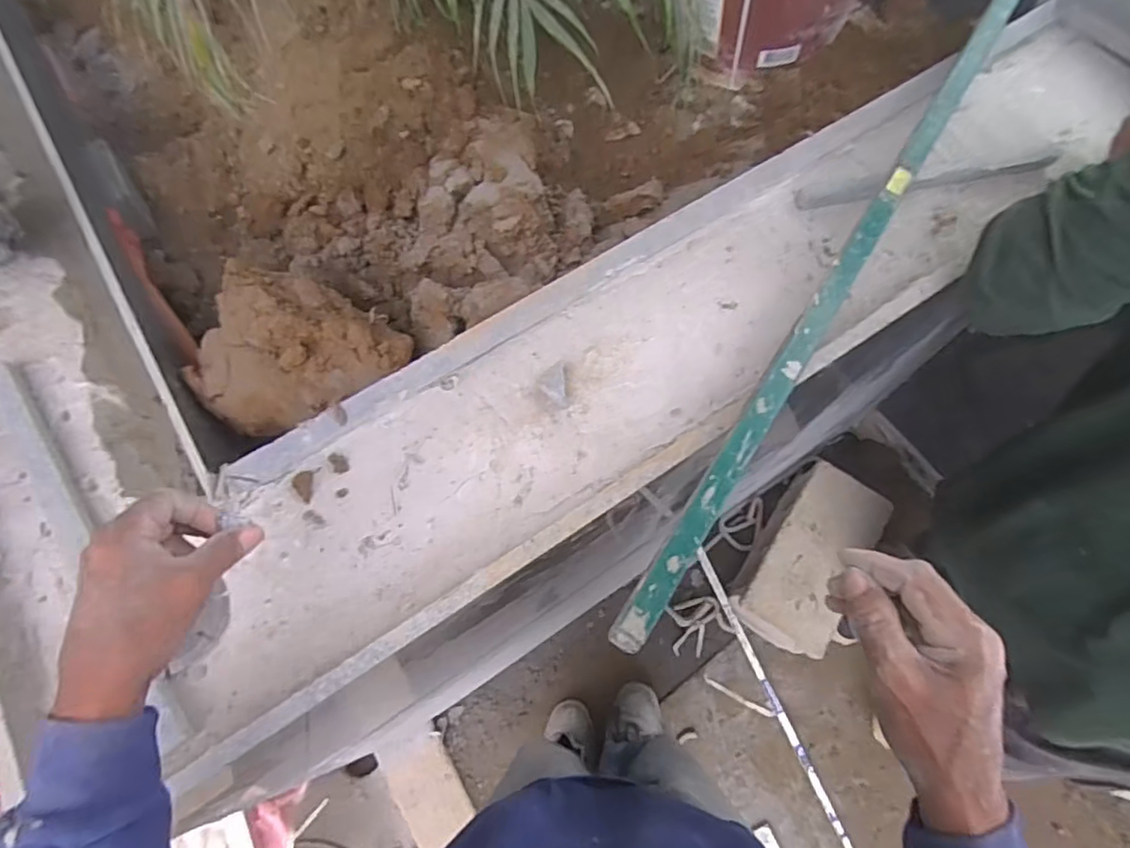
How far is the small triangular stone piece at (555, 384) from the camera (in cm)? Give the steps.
Edge pixels: (559, 361), (559, 407)
True size ≈ 4.5 cm
Size in pixels = 407 - 361 = 46 px
Focal length ≈ 590 px
Distance = focal length * true size / size in pixels = 590 * 4.5 / 46 = 57.7 cm
